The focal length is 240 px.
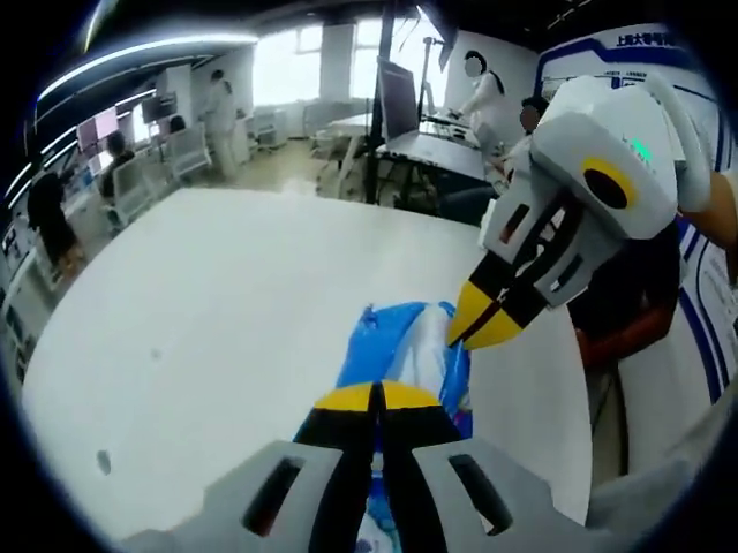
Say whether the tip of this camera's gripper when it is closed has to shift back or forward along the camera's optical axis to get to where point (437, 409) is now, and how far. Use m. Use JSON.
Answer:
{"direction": "back", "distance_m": 0.048}

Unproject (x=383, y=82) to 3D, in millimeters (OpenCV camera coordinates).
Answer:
(11, -448, 438)

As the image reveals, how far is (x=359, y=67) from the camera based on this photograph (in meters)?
3.105

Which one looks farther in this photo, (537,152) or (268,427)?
(268,427)

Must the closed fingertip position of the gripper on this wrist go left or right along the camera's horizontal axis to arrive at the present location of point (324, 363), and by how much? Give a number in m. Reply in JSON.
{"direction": "left", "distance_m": 0.058}

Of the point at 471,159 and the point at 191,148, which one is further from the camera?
the point at 191,148

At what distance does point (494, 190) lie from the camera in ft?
4.201

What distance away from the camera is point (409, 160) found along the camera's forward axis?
0.527 metres

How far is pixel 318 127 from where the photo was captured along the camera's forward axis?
3.792m

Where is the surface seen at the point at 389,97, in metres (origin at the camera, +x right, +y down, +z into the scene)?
(0.026, -0.429, 0.476)

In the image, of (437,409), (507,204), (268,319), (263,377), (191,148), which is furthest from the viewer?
(191,148)

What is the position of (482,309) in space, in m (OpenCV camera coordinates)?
(0.062, 0.021, 0.136)

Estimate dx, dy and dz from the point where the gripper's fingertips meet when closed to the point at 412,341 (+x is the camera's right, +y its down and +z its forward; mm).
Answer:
(25, -6, 33)

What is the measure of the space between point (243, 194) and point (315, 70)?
4431mm

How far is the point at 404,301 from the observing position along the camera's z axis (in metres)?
0.335

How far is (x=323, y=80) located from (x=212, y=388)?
4.859 m

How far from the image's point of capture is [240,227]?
17.71 inches

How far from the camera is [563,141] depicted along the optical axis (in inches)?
2.72

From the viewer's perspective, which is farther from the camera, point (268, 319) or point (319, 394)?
point (268, 319)

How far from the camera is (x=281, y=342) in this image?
0.270 m

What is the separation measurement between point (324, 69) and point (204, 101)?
2.383 m

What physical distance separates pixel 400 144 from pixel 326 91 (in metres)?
4.250

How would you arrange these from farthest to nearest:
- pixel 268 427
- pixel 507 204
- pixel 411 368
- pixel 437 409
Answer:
pixel 268 427 > pixel 411 368 > pixel 507 204 > pixel 437 409

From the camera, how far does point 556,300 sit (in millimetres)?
113

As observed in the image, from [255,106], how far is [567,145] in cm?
497.8

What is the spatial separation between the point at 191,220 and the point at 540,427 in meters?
0.778

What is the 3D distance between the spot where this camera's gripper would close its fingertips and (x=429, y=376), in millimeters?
42
